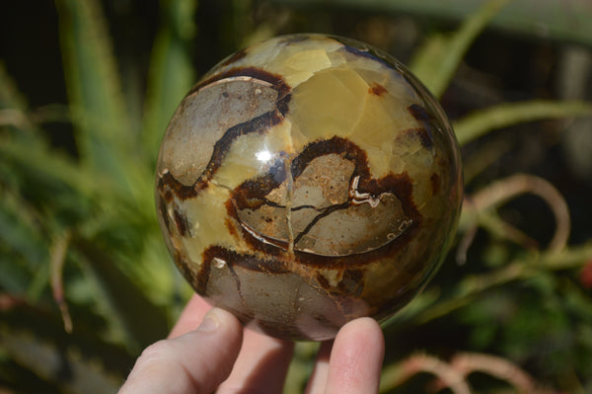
Give me the width of the septarian sphere at column 307, row 186, please. Round it.
=> around 9cm
